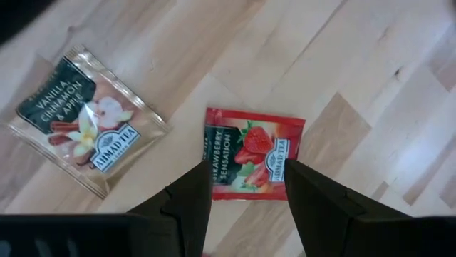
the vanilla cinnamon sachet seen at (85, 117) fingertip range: 10.7 cm
